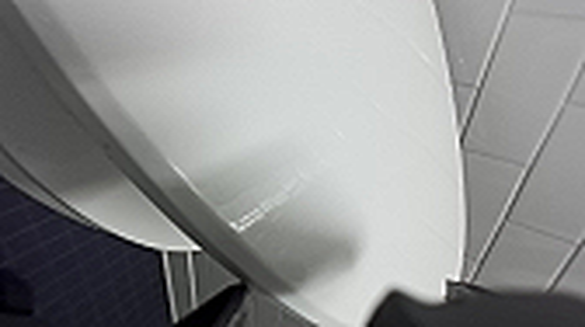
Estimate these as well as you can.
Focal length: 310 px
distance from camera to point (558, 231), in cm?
40.1 centimetres

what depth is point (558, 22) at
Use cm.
33.7 centimetres

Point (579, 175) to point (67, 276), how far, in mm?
913 millimetres

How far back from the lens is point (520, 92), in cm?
37.1 centimetres

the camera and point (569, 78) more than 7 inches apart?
Yep

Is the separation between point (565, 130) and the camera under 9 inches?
Nope

